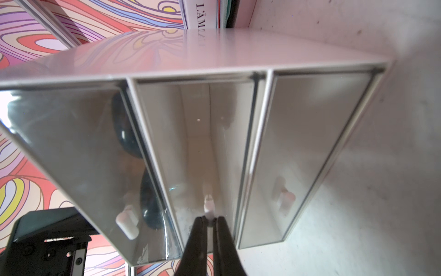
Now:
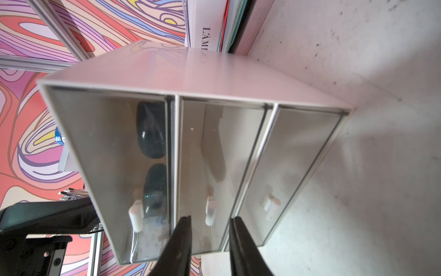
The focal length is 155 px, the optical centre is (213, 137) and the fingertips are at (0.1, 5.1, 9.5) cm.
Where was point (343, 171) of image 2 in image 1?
[379, 154]
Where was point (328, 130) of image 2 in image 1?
[354, 98]
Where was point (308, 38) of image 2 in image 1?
out of view
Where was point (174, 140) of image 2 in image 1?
[144, 134]
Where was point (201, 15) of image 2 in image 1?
out of view
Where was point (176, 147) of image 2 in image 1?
[149, 141]
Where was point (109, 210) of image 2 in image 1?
[100, 217]
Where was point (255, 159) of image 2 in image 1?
[254, 147]
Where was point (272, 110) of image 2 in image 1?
[266, 79]
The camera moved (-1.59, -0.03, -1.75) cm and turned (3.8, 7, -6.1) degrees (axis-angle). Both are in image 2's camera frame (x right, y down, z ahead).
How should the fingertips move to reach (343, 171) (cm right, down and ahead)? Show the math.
In image 1: (379, 154)
Lens distortion: small
Corrected for the turn = (379, 154) rotated by (-3.8, -7, 6.1) degrees = (342, 177)
Parallax in y = 177 − 171 = 6 px, too small to triangulate
Estimated depth ≈ 9.2 cm
Right of the camera = (x − centre x) × depth ÷ focal length = (343 − 213) × 9.2 ÷ 155 = 7.7 cm
Down from the camera = (y − centre y) × depth ÷ focal length = (171 − 137) × 9.2 ÷ 155 = 2.0 cm
Offset = (right, down, depth) − fingertips = (7.7, 2.0, 9.2) − (0.1, 5.1, 9.5) = (7.6, -3.1, -0.3) cm
Between the fingers? no
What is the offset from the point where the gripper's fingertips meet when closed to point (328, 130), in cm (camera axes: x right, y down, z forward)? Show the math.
In image 1: (354, 98)
Lens distortion: small
Corrected for the turn = (354, 98) rotated by (-3.8, -7, 6.1) degrees = (324, 124)
Parallax in y = 124 − 130 = -6 px, too small to triangulate
Estimated depth ≈ 9.3 cm
Right of the camera = (x − centre x) × depth ÷ focal length = (328 − 213) × 9.3 ÷ 155 = 6.9 cm
Down from the camera = (y − centre y) × depth ÷ focal length = (130 − 137) × 9.3 ÷ 155 = -0.4 cm
Offset = (right, down, depth) − fingertips = (6.9, -0.4, 9.3) − (0.1, 5.1, 9.5) = (6.8, -5.5, -0.2) cm
Between the fingers? no
